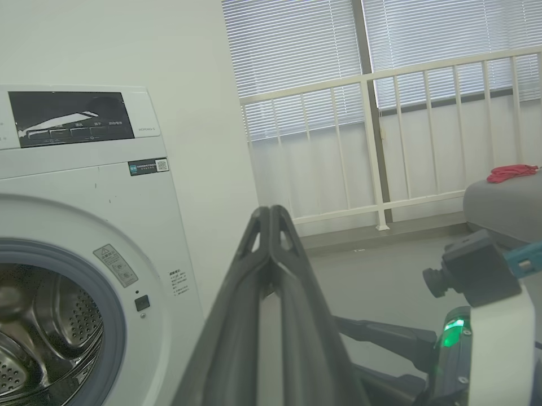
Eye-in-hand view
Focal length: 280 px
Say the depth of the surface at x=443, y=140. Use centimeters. 164.1
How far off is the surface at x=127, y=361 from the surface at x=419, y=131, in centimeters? 178.8
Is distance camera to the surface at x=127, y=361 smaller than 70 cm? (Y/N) Y
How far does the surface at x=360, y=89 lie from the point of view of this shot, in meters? 1.613
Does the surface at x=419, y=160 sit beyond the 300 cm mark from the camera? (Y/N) N
